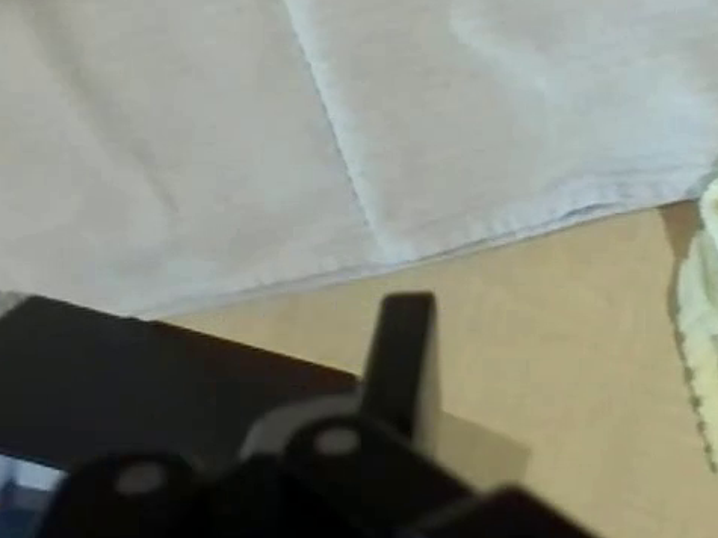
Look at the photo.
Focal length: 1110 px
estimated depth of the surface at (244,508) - 116 millimetres
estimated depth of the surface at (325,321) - 491 millimetres
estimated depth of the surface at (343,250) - 469 millimetres
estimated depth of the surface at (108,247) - 502 millimetres
